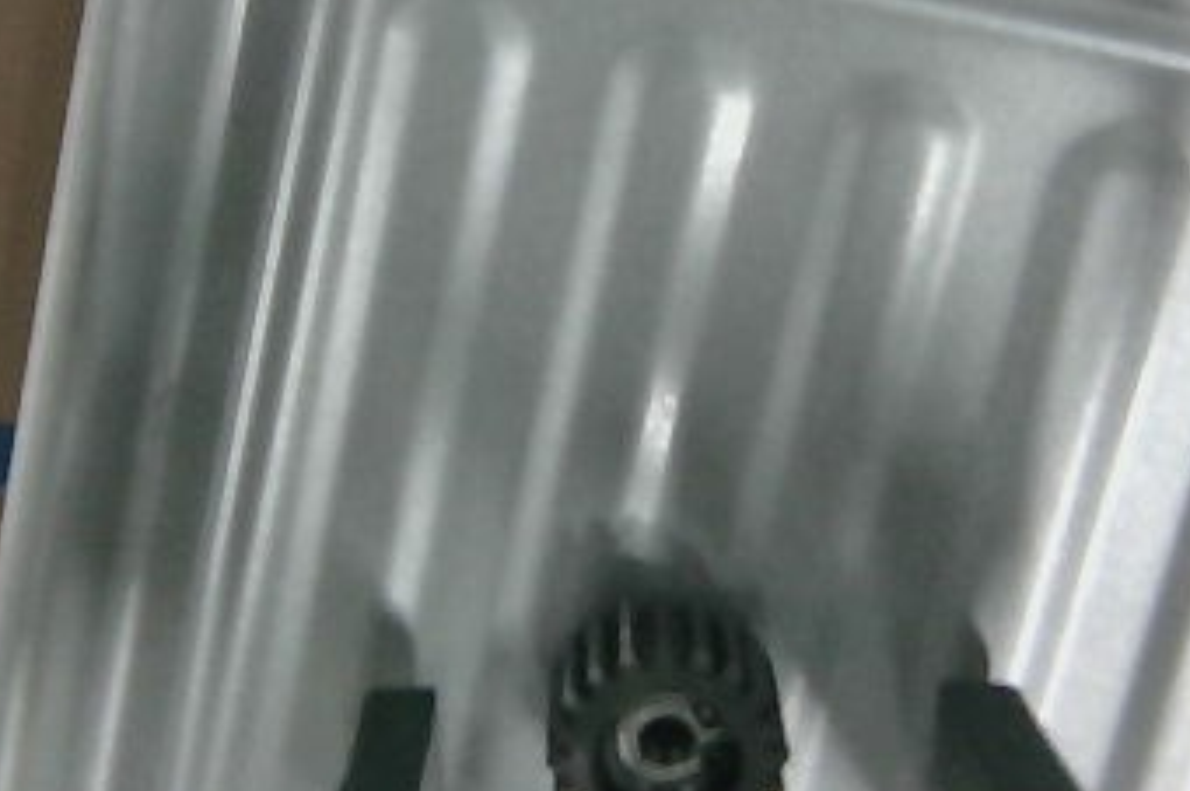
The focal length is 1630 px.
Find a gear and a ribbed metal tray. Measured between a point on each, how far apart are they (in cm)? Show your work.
Gear: pixel (666, 733), depth ≈ 14.7 cm
Ribbed metal tray: pixel (922, 183), depth ≈ 14.5 cm
Gap across the image ≈ 5.5 cm
Depth gap = 14.7 - 14.5 = 0.2 cm
Straight-line distance = √(gap across the image² + depth gap²) = √(5.5² + 0.2²) = 5.5 cm
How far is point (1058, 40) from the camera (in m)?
0.142
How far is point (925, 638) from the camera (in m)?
0.153
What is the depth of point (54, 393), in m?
0.150
